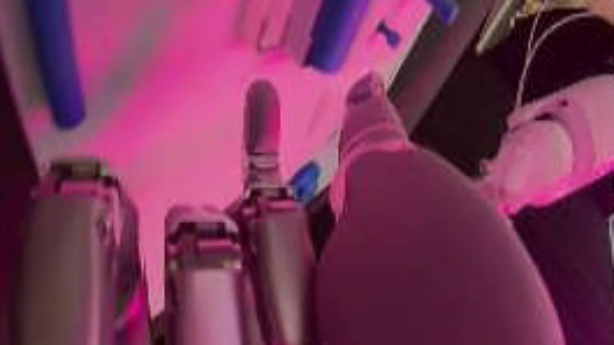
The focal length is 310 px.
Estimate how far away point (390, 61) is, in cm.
34.6
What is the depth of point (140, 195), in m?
0.170
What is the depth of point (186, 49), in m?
0.137
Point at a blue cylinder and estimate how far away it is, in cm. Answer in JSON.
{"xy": [344, 3], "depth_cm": 16.0}
